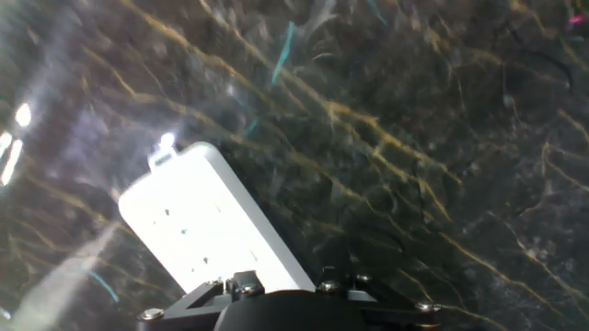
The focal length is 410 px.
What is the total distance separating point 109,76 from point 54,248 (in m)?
0.152

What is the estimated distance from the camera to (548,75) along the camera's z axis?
0.245 meters

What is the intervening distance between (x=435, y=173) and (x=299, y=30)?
4.99 inches

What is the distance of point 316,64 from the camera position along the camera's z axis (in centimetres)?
25.6

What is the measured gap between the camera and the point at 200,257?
28.1 cm

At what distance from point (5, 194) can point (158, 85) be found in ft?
0.509

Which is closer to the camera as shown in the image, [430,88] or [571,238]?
[430,88]

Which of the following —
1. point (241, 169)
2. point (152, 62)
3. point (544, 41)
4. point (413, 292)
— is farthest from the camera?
point (413, 292)

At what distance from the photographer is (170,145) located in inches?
11.20

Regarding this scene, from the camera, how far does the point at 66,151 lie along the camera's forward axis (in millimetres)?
295

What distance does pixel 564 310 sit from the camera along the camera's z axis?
303 millimetres

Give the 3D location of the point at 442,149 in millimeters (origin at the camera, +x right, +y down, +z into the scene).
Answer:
(93, -8, 268)

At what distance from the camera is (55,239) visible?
0.324 m

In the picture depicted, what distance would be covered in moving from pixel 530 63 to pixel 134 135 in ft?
0.832

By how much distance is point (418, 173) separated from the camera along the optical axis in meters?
0.275

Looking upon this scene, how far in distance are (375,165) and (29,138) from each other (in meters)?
0.242

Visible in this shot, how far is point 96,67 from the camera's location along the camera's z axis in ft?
0.887

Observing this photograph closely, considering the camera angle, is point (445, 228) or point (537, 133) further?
point (445, 228)

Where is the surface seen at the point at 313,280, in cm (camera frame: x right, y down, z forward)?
(1.2, 9.1, 31.6)

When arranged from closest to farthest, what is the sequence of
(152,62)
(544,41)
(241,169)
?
1. (544,41)
2. (152,62)
3. (241,169)

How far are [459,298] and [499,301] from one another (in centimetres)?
2.8

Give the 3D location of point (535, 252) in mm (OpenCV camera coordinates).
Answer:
(164, 63, 288)
